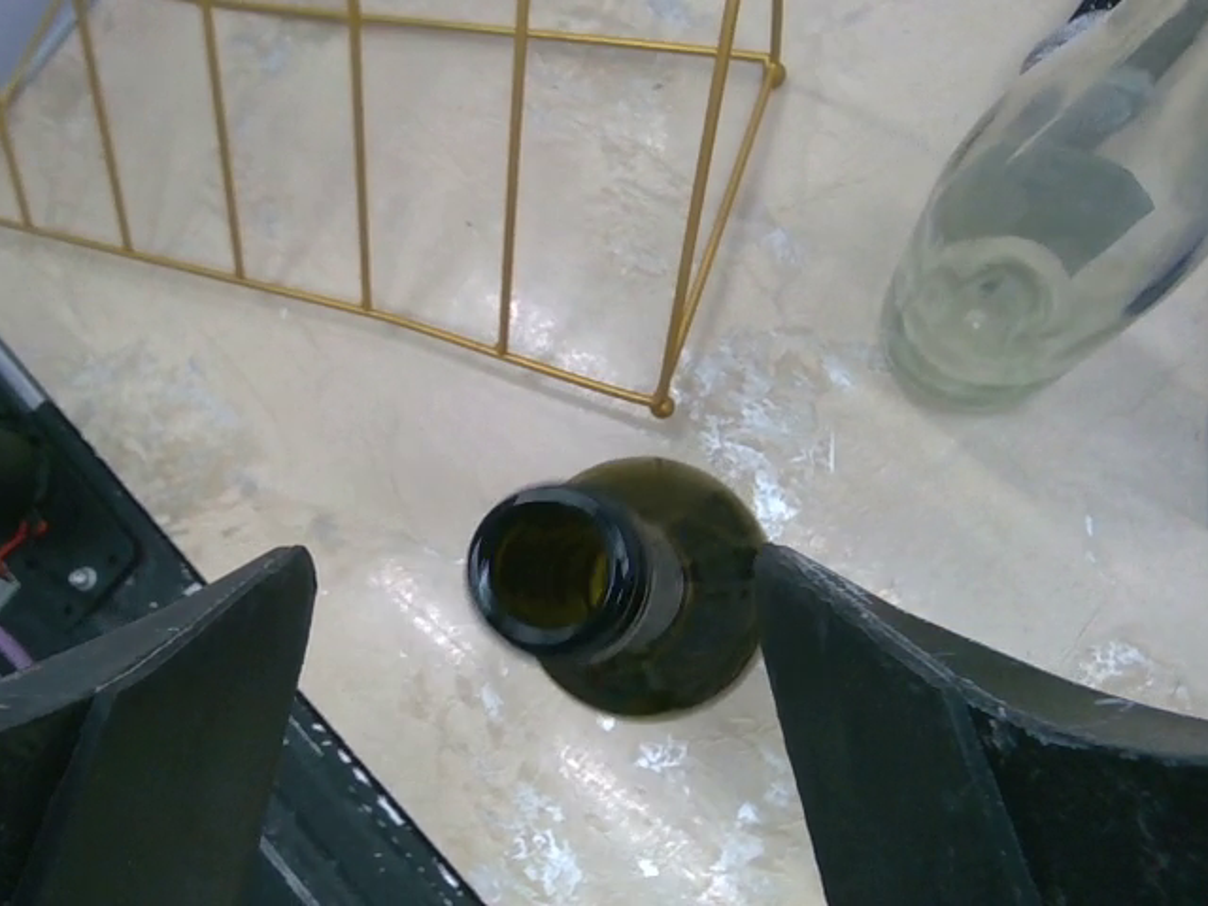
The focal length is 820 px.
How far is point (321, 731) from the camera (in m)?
0.43
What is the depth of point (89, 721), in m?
0.08
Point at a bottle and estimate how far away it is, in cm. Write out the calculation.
Pixel: (1078, 212)
Edges: (1003, 97), (1194, 266)
Size in pixels = sqrt((1194 - 1003)^2 + (266 - 97)^2) = 255 px
Actual size ≈ 7.5 cm
Distance from the camera = focal length * actual size / size in pixels = 820 * 7.5 / 255 = 24.1 cm
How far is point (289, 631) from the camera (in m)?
0.14
